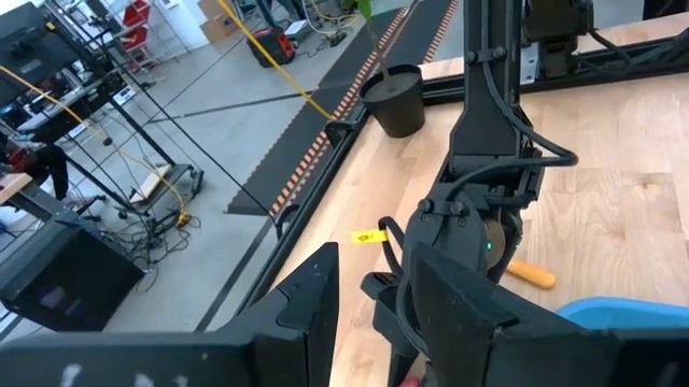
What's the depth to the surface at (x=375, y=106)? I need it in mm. It's roughly 626 mm from the lens.
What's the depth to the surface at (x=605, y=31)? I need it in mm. It's roughly 627 mm from the lens.
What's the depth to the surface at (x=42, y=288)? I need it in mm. It's roughly 1890 mm from the lens.
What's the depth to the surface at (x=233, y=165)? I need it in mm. It's roughly 2881 mm from the lens.
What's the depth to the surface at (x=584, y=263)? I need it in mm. It's roughly 374 mm from the lens.
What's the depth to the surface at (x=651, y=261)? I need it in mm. It's roughly 349 mm from the lens.
